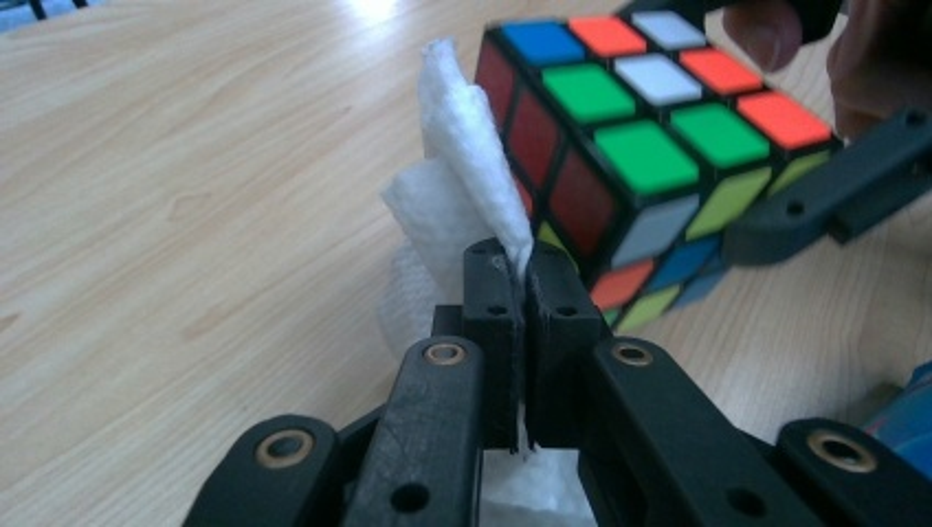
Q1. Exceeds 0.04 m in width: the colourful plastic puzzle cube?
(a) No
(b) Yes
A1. b

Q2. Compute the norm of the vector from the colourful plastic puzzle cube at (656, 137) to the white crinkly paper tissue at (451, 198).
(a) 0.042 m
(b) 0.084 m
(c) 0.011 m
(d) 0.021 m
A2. a

